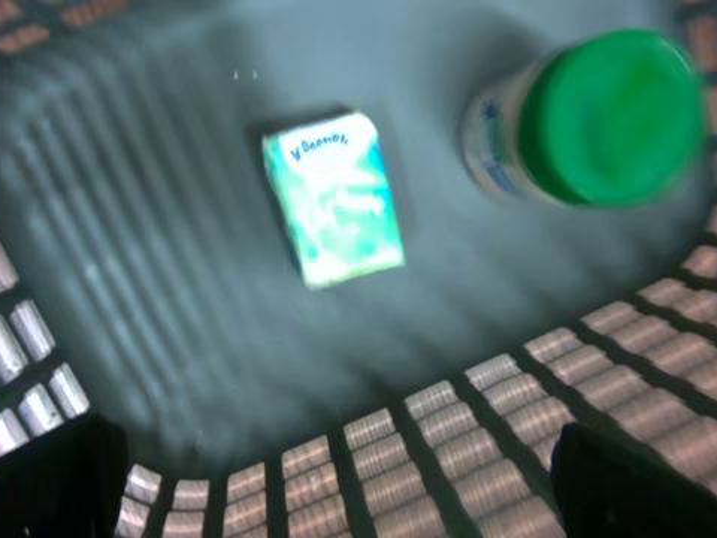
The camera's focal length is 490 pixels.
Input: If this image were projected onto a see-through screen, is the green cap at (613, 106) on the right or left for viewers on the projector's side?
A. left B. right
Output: B.
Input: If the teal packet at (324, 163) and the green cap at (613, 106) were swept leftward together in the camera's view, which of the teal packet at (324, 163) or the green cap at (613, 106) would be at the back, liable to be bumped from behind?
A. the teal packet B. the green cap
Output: B.
